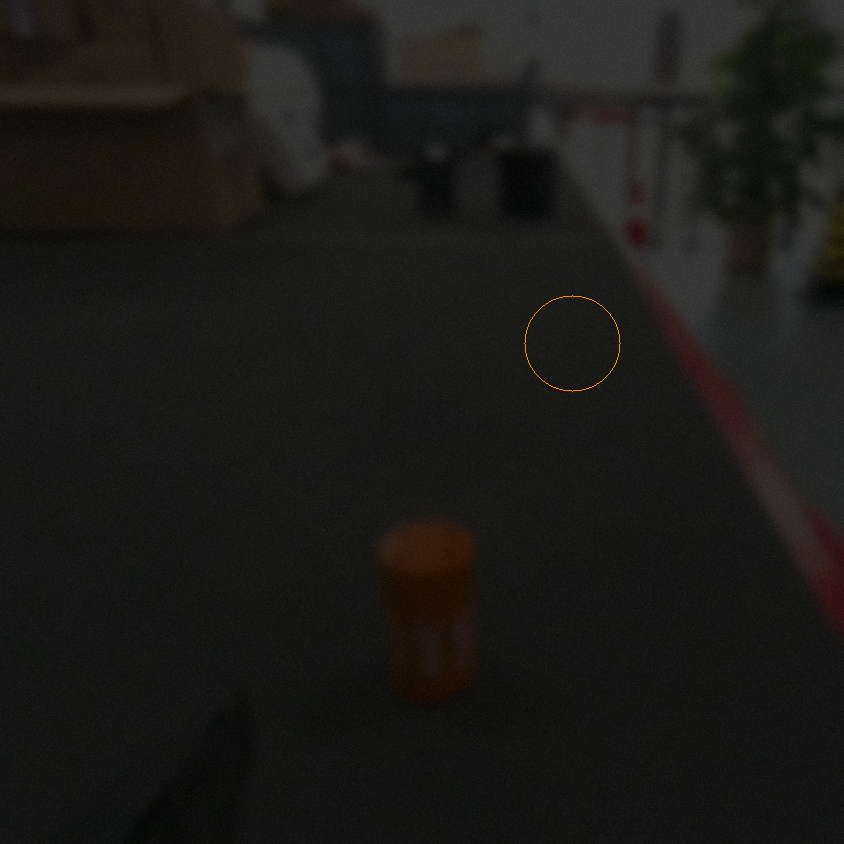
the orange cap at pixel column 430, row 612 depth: 14.9 in
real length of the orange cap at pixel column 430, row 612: 3.5 in
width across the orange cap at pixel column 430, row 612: 1.7 in
